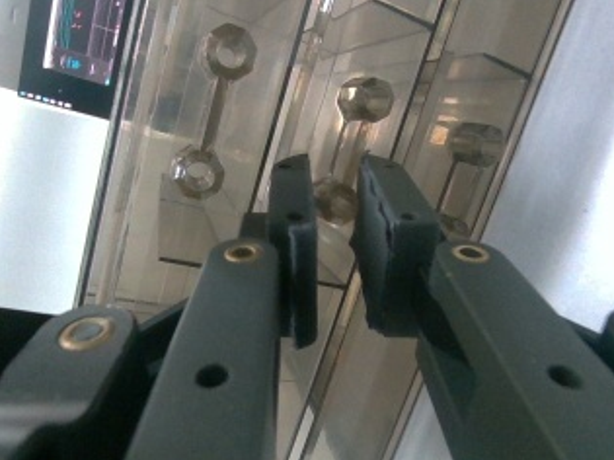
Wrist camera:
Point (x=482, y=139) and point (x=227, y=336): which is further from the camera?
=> Point (x=482, y=139).
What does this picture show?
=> A dark two-fingered gripper reaches toward clear plastic panels with faceted, see-through handles, with part of a lit screen in the top left corner.
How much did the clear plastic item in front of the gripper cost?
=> The photo can't show its price.
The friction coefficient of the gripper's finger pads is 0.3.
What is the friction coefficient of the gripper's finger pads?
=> 0.3
